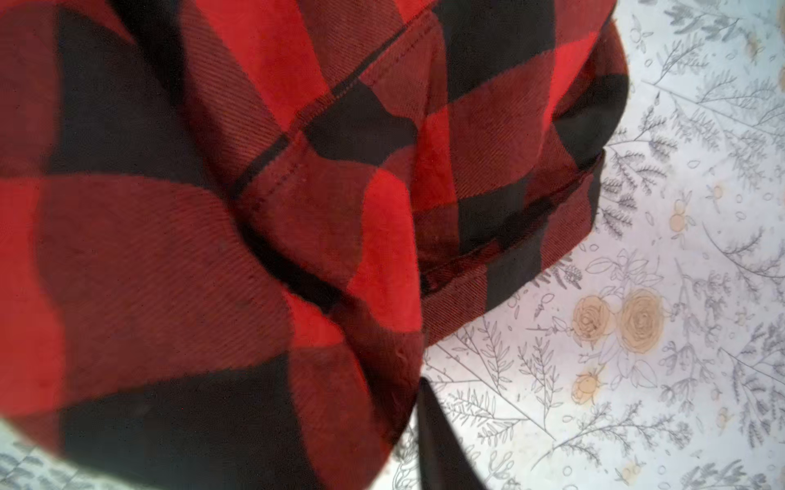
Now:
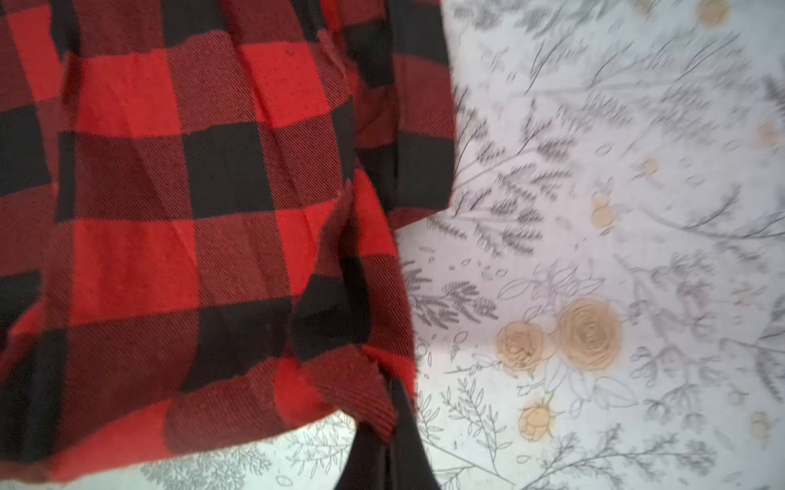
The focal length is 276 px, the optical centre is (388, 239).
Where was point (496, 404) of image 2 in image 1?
[559, 367]
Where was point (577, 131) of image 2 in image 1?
[680, 138]
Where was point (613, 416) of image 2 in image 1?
[638, 394]
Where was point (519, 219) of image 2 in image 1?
[619, 202]
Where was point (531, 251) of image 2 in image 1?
[621, 235]
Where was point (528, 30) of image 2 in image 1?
[672, 22]
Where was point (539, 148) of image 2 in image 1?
[650, 142]
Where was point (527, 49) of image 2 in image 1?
[666, 41]
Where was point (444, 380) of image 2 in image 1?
[524, 335]
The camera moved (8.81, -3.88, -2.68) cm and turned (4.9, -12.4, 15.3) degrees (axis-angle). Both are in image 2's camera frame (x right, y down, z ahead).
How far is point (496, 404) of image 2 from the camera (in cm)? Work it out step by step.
Same point in image 1: (559, 367)
Lens distortion: small, but non-square pixels can throw off triangulation
Depth by eye ~ 15.6 cm
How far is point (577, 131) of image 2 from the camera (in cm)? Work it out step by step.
Same point in image 1: (680, 138)
Lens distortion: small
Corrected for the turn = (680, 138) rotated by (-4.9, 12.4, -15.3) degrees = (776, 38)
Shift in x = 776 - 577 = 199 px
Pixels from centre = 776 - 388 = 388 px
Depth = (focal length * move right - pixels from centre * move ahead) / shift = (276 * 8.81 - 388 * (-2.68)) / 199 = (2431.56 - (-1039.84)) / 199 = 3471.4 / 199 = 17.4 cm
